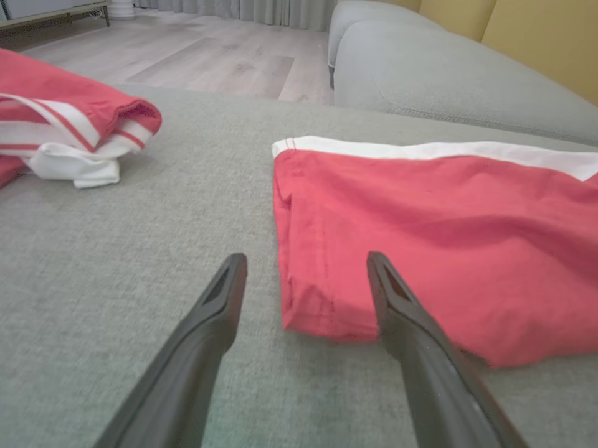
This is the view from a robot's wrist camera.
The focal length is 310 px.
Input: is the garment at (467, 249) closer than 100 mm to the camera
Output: no
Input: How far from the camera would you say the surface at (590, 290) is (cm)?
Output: 13.3 cm
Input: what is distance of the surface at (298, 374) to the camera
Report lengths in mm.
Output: 117 mm
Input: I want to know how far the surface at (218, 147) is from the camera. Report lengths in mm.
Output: 241 mm
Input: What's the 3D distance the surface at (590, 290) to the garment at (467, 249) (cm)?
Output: 5.7 cm
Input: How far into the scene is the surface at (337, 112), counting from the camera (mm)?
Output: 334 mm
